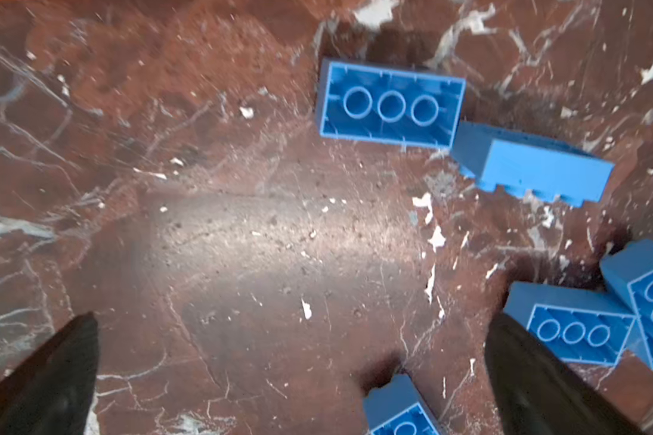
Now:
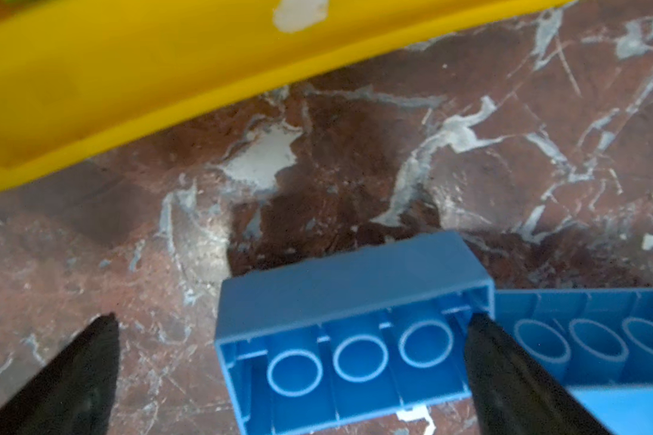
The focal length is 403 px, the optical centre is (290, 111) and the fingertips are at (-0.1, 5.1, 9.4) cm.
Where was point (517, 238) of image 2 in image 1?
[496, 93]
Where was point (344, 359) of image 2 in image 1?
[383, 104]
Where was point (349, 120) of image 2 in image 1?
[423, 1]
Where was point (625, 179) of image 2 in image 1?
[555, 69]
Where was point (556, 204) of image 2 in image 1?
[518, 76]
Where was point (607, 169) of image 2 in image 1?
[546, 61]
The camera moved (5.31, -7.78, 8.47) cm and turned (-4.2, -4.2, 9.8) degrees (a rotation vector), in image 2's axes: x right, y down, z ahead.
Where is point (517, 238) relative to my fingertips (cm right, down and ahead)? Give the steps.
Match in image 1: (496, 93)
Lens distortion: small
Corrected for the turn = (496, 93) rotated by (4.2, 4.2, -9.8) degrees = (528, 23)
Shift in y = 23 - 238 = -215 px
Pixels from centre = 23 - 111 = -88 px
Depth = (focal length * move down - pixels from centre * move ahead) / shift = (403 * (-7.78) - (-88) * 8.47) / (-215) = (-3135.34 - (-745.36)) / (-215) = -2389.98 / (-215) = 11.1 cm
Right of the camera ≈ 6.2 cm
Down from the camera ≈ 3.3 cm
Offset = (right, down, depth) - fingertips = (6.2, 3.3, 11.1) - (-0.1, 5.1, 9.4) = (6.3, -1.8, 1.7) cm
Between the fingers? no
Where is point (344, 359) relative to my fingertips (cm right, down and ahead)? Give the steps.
Match in image 1: (383, 104)
Lens distortion: small
Corrected for the turn = (383, 104) rotated by (4.2, 4.2, -9.8) degrees = (410, 55)
Shift in y = 55 - 359 = -304 px
Pixels from centre = 55 - 111 = -56 px
Depth = (focal length * move down - pixels from centre * move ahead) / shift = (403 * (-7.78) - (-56) * 8.47) / (-304) = (-3135.34 - (-474.32)) / (-304) = -2661.02 / (-304) = 8.8 cm
Right of the camera ≈ 1.2 cm
Down from the camera ≈ 5.1 cm
Offset = (right, down, depth) - fingertips = (1.2, 5.1, 8.8) - (-0.1, 5.1, 9.4) = (1.3, 0.0, -0.6) cm
Between the fingers? yes
